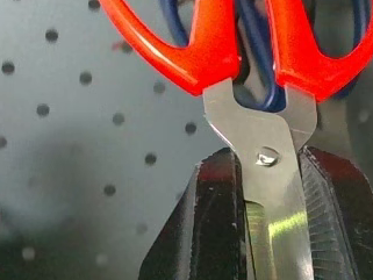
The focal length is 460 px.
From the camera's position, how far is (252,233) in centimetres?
8.4

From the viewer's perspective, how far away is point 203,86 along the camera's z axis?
0.335 feet

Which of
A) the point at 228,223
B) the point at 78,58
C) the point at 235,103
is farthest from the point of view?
the point at 78,58

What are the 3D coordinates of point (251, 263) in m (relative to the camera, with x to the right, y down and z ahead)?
(0.012, 0.022, 0.082)

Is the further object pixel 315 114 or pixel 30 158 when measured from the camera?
pixel 30 158

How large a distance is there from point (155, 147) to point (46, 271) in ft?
0.281

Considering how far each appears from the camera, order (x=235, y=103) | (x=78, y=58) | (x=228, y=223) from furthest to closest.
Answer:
(x=78, y=58) > (x=235, y=103) > (x=228, y=223)

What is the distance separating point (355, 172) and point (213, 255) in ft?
0.107

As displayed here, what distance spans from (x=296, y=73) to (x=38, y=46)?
0.167 meters

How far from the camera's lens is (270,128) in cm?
9.6

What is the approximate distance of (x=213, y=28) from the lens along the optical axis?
10.7 cm

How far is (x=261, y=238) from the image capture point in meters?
0.084

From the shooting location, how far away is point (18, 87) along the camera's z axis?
9.29 inches

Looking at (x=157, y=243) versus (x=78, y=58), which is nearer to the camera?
(x=157, y=243)

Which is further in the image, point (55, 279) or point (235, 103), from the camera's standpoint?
point (55, 279)

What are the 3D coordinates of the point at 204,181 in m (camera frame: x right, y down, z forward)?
(0.003, 0.007, 0.081)

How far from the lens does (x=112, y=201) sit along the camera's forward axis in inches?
9.63

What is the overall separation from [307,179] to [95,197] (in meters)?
0.172

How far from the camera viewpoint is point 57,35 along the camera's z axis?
9.22 inches

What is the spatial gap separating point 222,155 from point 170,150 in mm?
151

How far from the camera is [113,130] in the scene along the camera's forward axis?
24.0 cm

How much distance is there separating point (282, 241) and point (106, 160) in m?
0.169

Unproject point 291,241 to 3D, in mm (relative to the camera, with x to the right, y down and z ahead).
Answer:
(19, 19, 83)
